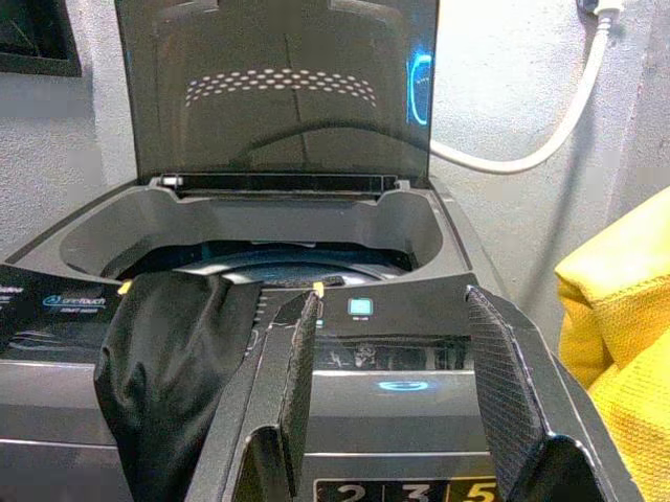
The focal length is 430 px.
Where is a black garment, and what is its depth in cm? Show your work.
Position in the image: (180, 329)
Opposite edges: (123, 466), (204, 276)
Apparent size = √((204 - 123)² + (466 - 276)²) = 207 px
Physical size ≈ 14.5 cm
Depth = focal length × physical size / apparent size = 430 × 14.5 / 207 = 30.1 cm
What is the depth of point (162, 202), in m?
0.62
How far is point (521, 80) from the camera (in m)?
0.74
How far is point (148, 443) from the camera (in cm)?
27.1
